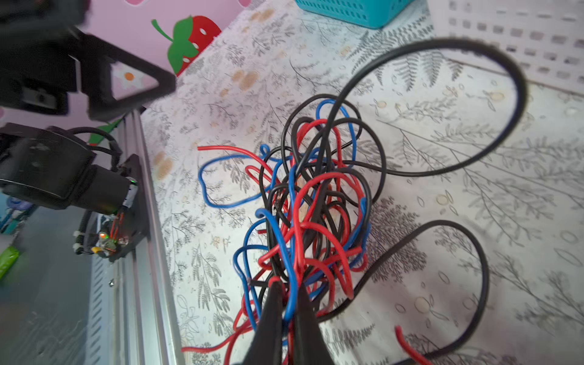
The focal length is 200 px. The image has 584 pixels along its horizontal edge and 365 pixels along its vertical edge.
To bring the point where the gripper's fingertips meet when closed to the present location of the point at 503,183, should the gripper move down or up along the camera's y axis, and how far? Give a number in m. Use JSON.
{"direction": "up", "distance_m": 0.047}

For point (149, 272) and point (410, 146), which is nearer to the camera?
point (410, 146)

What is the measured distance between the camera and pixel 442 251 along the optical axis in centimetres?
14.3

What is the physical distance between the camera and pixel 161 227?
0.948 feet

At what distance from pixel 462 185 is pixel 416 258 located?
0.064 metres

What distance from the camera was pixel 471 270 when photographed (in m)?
0.133

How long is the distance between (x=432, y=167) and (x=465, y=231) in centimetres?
5.1

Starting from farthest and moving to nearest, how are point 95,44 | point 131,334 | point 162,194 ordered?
point 162,194
point 131,334
point 95,44

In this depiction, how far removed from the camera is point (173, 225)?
281mm

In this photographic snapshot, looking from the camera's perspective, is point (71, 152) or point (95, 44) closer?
point (95, 44)

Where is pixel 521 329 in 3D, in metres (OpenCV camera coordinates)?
(0.130, 0.079, 0.114)

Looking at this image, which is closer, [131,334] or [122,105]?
[122,105]

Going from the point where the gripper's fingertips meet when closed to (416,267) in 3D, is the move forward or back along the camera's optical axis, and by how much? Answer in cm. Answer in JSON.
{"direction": "forward", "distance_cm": 5.1}

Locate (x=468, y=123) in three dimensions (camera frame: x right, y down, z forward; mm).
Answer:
(150, -43, 170)

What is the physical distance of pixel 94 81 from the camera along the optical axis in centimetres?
17.2

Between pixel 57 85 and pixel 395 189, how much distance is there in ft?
0.930

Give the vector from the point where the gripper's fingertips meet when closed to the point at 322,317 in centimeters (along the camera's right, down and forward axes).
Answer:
(2.2, 2.8, 2.9)

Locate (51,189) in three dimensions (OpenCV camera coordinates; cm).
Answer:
(-28.8, 1.3, 24.8)

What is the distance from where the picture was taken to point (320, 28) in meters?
0.321

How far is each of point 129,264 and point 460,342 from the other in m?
0.362

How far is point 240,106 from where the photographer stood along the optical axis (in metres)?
0.329

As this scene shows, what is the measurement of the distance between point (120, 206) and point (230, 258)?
9.17 inches

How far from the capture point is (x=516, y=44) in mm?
141

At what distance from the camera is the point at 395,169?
0.181m

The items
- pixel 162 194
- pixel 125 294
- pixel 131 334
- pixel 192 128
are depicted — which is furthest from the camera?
pixel 192 128

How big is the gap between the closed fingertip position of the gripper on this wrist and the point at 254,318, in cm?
5.1

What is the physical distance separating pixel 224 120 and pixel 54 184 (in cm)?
22.2
